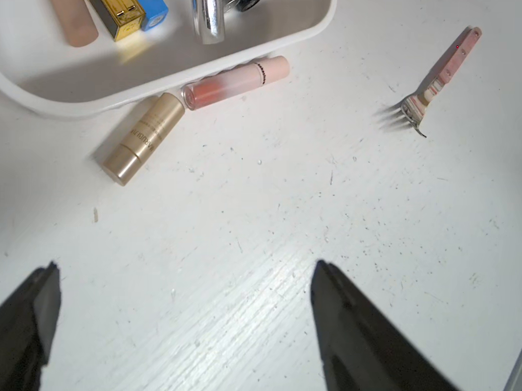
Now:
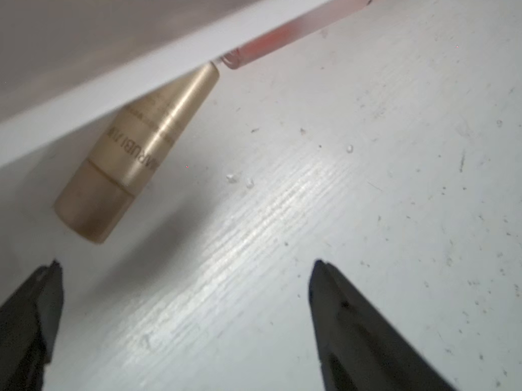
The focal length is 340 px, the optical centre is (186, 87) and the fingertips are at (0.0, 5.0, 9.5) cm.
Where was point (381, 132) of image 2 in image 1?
[278, 155]
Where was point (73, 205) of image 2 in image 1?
[113, 161]
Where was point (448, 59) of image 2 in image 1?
[318, 118]
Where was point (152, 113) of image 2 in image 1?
[153, 123]
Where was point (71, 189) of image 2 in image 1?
[112, 156]
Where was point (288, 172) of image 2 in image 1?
[223, 171]
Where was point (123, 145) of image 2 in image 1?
[138, 136]
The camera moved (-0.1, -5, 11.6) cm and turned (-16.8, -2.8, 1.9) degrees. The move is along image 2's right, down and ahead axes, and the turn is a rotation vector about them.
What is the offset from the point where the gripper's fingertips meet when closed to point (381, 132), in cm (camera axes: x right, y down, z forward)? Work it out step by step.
Match in image 1: (278, 155)
Lens distortion: small
With the camera's turn undone = (278, 155) rotated by (16.8, 2.8, -1.9) degrees = (295, 51)
Disparity in x = 295 − 381 = -86 px
Pixels from centre = 295 − 186 = 109 px
Depth = (focal length × move right − pixels from centre × move ahead) / disparity = (340 × (-0.1) − 109 × 11.6) / (-86) = (-34 − 1264.4) / (-86) = -1298.4 / (-86) = 15.1 cm
Right of the camera = (x − centre x) × depth / focal length = (381 − 186) × 15.1 / 340 = 8.7 cm
Down from the camera = (y − centre y) × depth / focal length = (132 − 87) × 15.1 / 340 = 2.0 cm
From the fingertips = (right, down, depth) − fingertips = (8.7, 2.0, 15.1) − (0.0, 5.0, 9.5) = (8.7, -3.0, 5.6) cm
Between the fingers? no
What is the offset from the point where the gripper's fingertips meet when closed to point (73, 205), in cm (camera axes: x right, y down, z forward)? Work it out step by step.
Match in image 1: (113, 161)
Lens distortion: small
With the camera's turn undone = (113, 161) rotated by (16.8, 2.8, -1.9) degrees = (132, 62)
Disparity in y = 62 − 205 = -143 px
Pixels from centre = 62 − 87 = -25 px
Depth = (focal length × move down − pixels from centre × move ahead) / disparity = (340 × (-5) − (-25) × 11.6) / (-143) = (-1700 − (-290)) / (-143) = -1410 / (-143) = 9.9 cm
Right of the camera ≈ -3.3 cm
Down from the camera ≈ 3.2 cm
From the fingertips = (right, down, depth) − fingertips = (-3.3, 3.2, 9.9) − (0.0, 5.0, 9.5) = (-3.3, -1.8, 0.4) cm
Between the fingers? maybe
